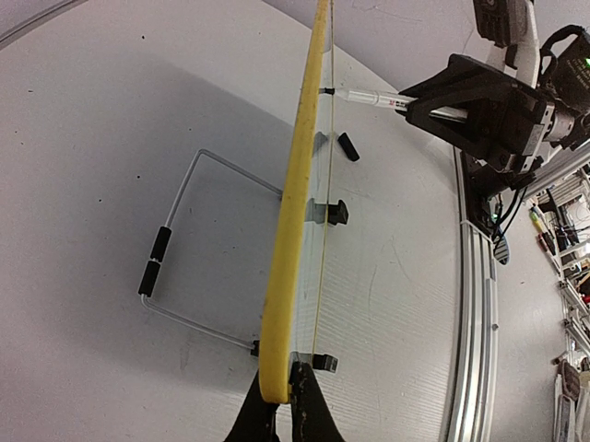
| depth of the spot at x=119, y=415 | 17.1 cm |
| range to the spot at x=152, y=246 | 24.2 cm |
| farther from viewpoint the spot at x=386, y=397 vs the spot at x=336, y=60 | the spot at x=336, y=60 |
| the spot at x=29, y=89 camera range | 23.8 cm |
